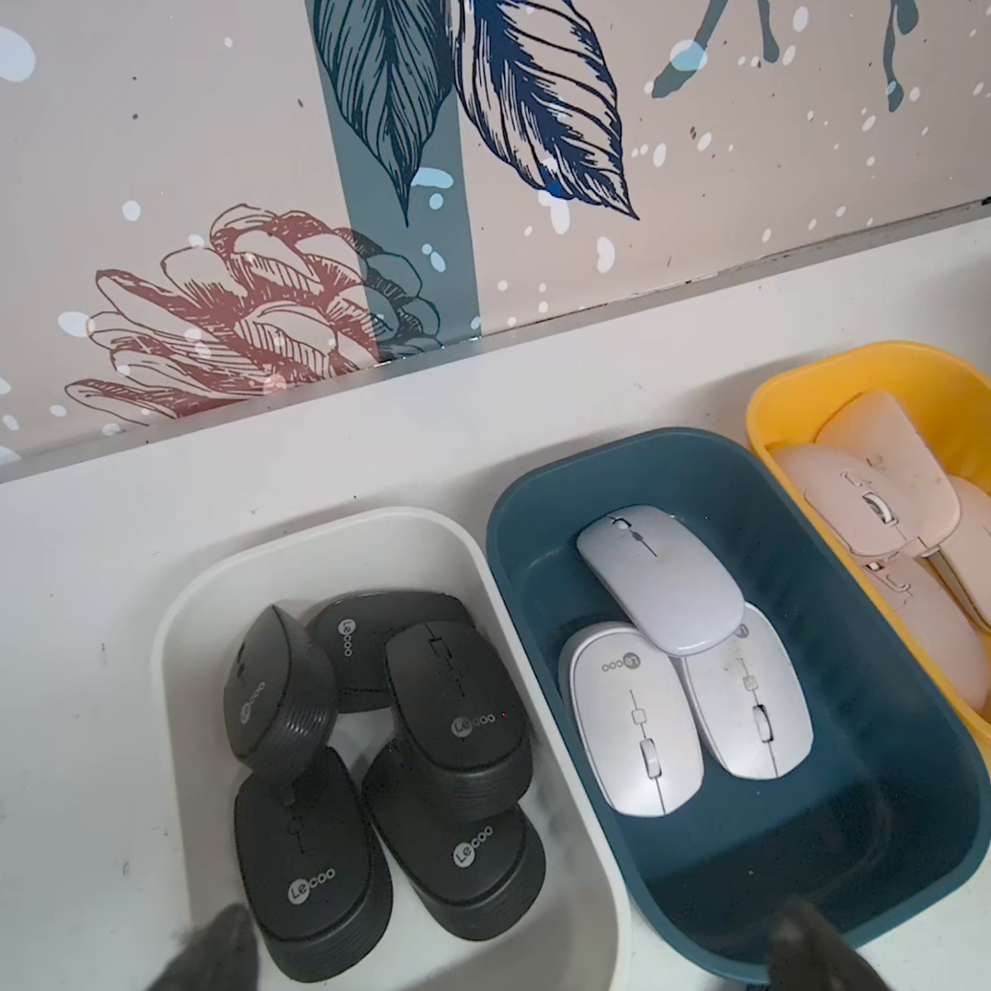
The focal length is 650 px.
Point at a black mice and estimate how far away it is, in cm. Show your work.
Location: (460, 717)
Edge pixels: (420, 624), (496, 813)
Size in pixels = sqrt((496 - 420)^2 + (813 - 624)^2) = 204 px
Real size: about 9.5 cm
Distance from the camera = focal length * real size / size in pixels = 650 * 9.5 / 204 = 30.3 cm
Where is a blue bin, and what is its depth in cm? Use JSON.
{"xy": [863, 833], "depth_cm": 31.9}
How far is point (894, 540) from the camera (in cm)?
35.2
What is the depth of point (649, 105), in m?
0.468
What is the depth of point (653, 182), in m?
0.513
